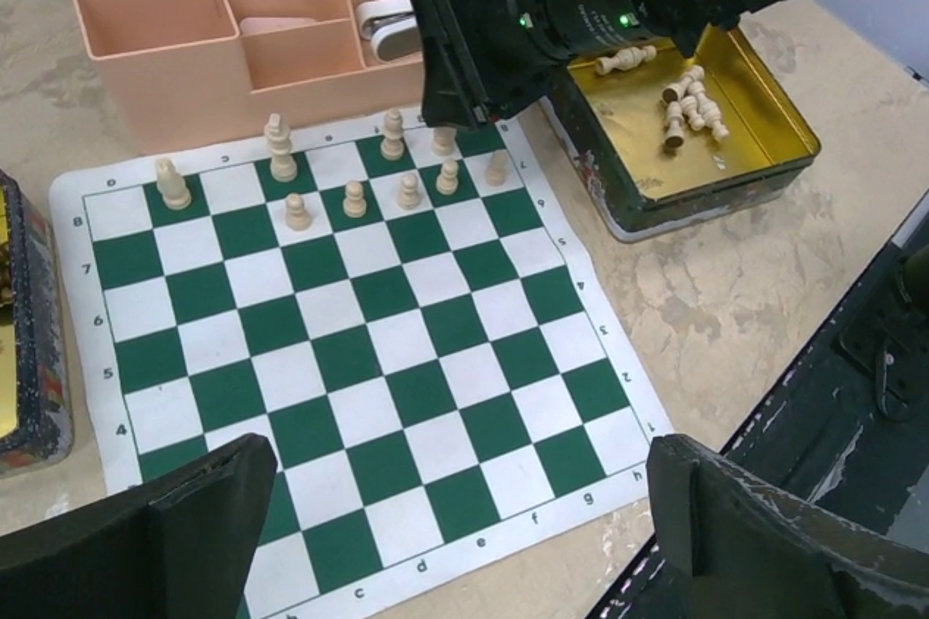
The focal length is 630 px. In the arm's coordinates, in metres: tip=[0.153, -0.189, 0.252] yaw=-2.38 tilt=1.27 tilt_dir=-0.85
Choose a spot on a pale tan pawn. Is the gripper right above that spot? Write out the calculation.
Pale tan pawn: at (169, 181)
Where the gripper would land: (421, 560)
Error right in the image ≈ -0.176 m
Error up in the image ≈ 0.223 m
Image right, in the arm's axes = (cos(yaw), sin(yaw)) = (cos(-2.38), sin(-2.38)) = (-0.724, -0.690)
Image up, in the arm's axes = (-sin(yaw), cos(yaw)) = (0.690, -0.724)
Move = error right × image right + error up × image up = -0.176 × (-0.724, -0.690) + 0.223 × (0.690, -0.724) = (0.281, -0.040) m
New position = tip + move = (0.153, -0.189) + (0.281, -0.040) = (0.434, -0.229) m
Distance to move = √(0.281² + (-0.040)²) = 0.284 m
Lined up (within 0.02 m)? 0.284 ≥ 0.02, so no
